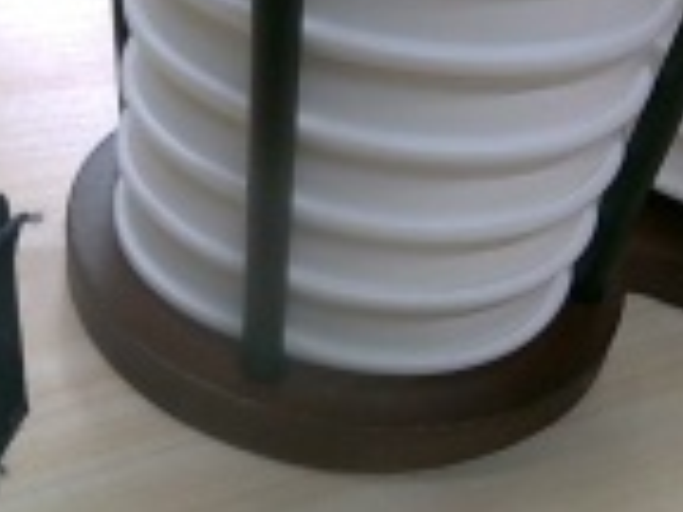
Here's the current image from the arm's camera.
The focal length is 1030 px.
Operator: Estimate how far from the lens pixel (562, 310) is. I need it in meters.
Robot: 0.189
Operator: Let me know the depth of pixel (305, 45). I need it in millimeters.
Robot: 131
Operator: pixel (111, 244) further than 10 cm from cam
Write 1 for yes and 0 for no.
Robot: 1
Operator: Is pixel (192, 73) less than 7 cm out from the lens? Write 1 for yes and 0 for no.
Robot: 0
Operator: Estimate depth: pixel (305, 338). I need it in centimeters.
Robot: 16.3
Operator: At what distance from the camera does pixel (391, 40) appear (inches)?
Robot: 5.1
